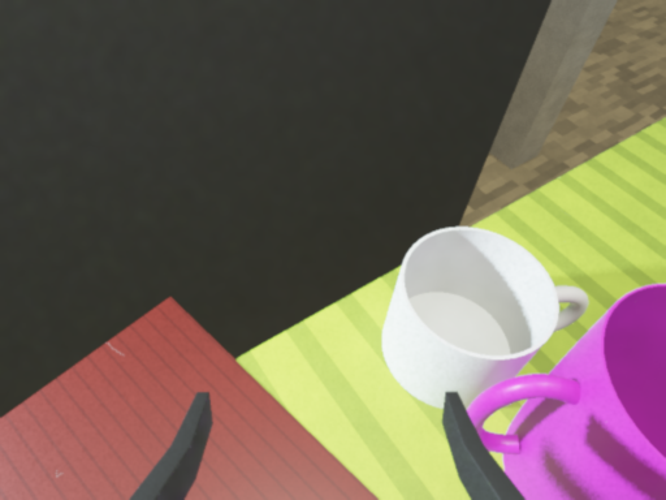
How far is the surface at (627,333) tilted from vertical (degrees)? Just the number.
1
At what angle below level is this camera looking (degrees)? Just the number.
51
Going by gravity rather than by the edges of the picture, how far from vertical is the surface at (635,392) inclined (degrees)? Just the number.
3
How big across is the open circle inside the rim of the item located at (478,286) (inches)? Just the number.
3
